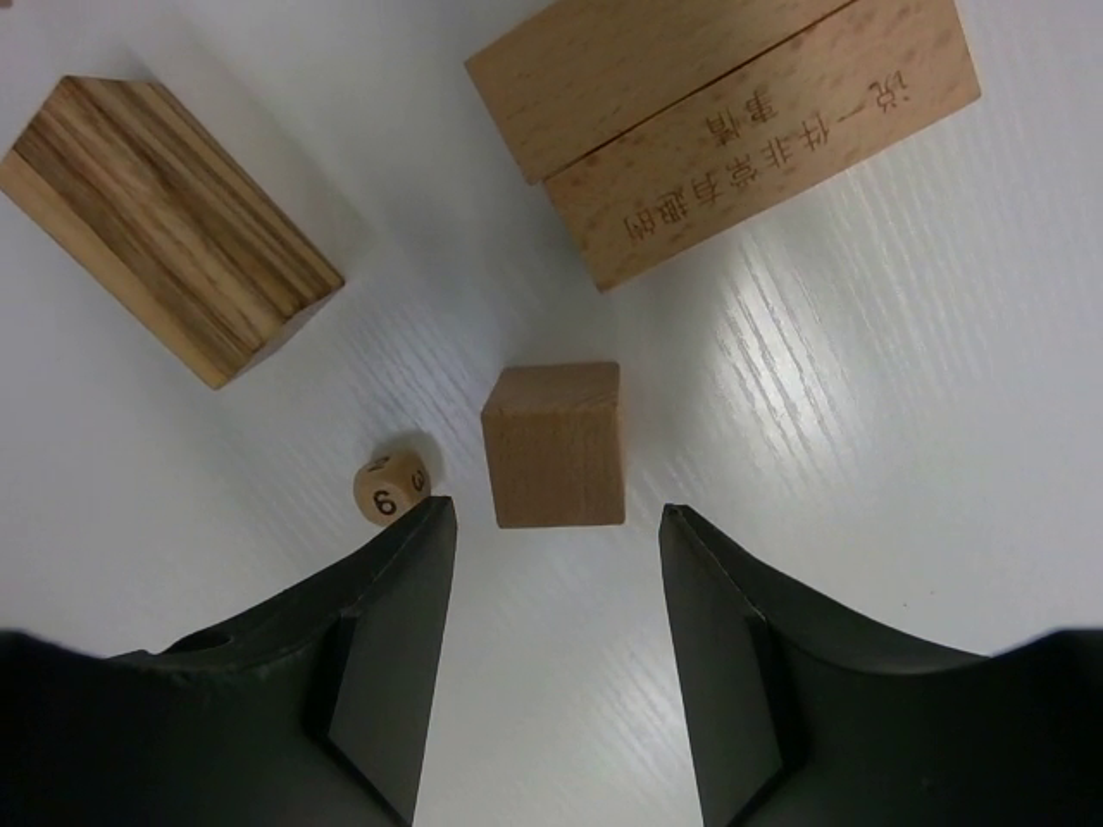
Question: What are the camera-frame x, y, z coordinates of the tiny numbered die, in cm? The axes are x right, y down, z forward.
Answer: (-4.4, 1.6, 17.4)

